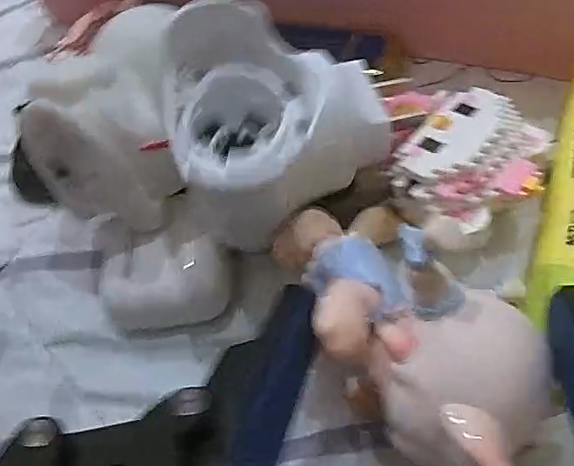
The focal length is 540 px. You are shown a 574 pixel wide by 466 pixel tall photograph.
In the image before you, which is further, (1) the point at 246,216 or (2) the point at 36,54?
(2) the point at 36,54

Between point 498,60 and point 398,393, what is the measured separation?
12.7 centimetres

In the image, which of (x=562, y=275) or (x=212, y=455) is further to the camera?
(x=562, y=275)

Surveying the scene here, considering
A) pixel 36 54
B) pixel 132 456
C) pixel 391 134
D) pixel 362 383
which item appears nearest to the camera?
pixel 132 456

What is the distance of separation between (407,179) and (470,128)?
0.023m

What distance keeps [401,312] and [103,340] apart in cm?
10.4

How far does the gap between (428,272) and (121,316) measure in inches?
3.88

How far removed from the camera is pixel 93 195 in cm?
15.2

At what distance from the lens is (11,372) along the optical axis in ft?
0.557

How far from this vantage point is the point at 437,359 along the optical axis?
0.315ft

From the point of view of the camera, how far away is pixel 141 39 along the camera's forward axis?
15.3 centimetres

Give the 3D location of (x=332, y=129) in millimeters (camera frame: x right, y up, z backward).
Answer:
(11, 25, -126)

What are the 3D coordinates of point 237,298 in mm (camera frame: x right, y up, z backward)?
(-15, -19, -159)

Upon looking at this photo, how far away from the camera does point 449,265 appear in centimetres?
14.5

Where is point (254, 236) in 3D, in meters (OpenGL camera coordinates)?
(-0.009, -0.001, -0.140)

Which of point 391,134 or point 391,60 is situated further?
point 391,60

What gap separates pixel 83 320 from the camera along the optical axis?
17.2 cm

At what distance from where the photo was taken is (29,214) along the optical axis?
203mm

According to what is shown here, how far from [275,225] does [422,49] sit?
0.093 m

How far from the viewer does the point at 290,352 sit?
10.2cm

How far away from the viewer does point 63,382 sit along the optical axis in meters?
0.162

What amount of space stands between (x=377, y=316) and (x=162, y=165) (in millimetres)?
77

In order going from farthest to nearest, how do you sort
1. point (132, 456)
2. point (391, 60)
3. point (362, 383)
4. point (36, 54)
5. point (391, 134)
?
point (36, 54) → point (391, 60) → point (391, 134) → point (362, 383) → point (132, 456)
